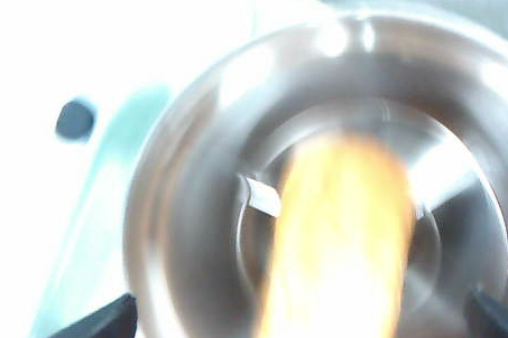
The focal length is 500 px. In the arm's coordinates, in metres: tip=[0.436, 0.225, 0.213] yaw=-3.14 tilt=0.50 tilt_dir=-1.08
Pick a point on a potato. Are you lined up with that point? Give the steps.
Potato: pixel (334, 268)
Spot straight below the gripper: (335, 286)
Offset right in the image ≈ -0.001 m
Offset up in the image ≈ 0.006 m
Image right, in the arm's axes = (cos(yaw), sin(yaw)) = (cos(-3.14), sin(-3.14)) = (-1.000, -0.002)
Image up, in the arm's axes = (-sin(yaw), cos(yaw)) = (0.002, -1.000)
Move = offset right × image right + offset up × image up = -0.001 × (-1.000, -0.002) + 0.006 × (0.002, -1.000) = (0.001, -0.006) m
New position = tip + move = (0.436, 0.225) + (0.001, -0.006) = (0.437, 0.219) m
Distance to move = √(0.001² + (-0.006)²) = 0.006 m
Lined up (within 0.02 m)? 0.006 < 0.02, so yes
